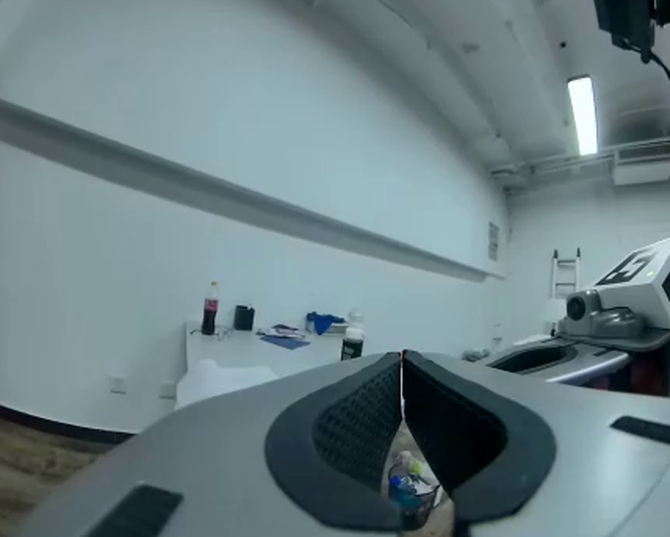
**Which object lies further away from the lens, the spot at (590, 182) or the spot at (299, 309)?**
The spot at (590, 182) sits farther back.

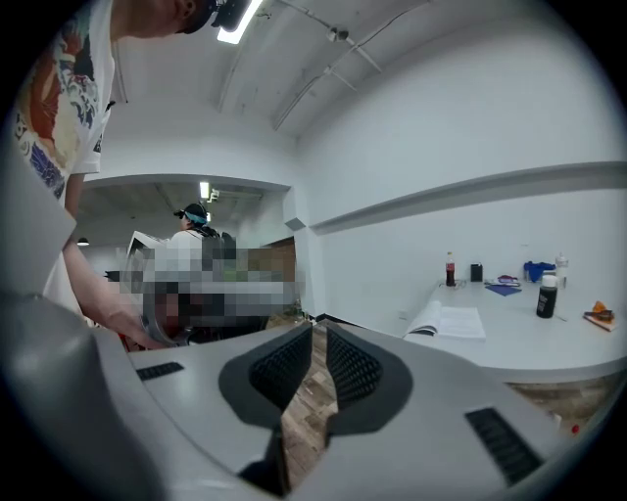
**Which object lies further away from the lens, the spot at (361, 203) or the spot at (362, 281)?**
The spot at (362, 281) sits farther back.

